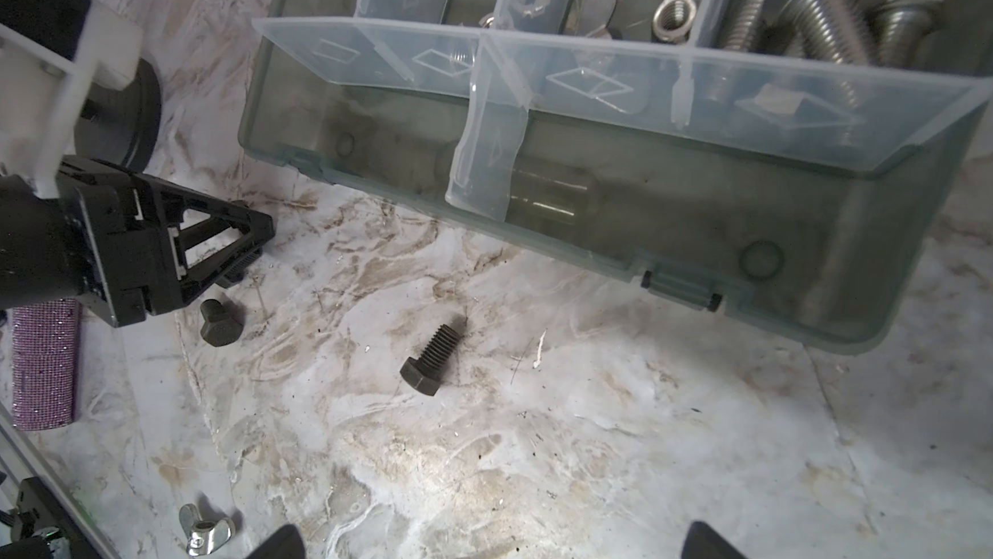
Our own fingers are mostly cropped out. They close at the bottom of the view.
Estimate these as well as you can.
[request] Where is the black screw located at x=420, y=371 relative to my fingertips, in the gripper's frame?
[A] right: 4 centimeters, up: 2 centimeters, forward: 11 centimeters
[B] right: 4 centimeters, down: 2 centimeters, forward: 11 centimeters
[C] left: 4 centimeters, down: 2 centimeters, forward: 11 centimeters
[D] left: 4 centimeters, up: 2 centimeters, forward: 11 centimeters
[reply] [C]
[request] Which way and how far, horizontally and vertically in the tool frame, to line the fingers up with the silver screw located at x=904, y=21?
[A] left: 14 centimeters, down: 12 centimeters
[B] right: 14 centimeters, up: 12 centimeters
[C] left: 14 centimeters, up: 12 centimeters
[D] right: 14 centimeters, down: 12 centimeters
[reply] [B]
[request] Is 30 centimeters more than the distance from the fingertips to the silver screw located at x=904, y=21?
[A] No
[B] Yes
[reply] [B]
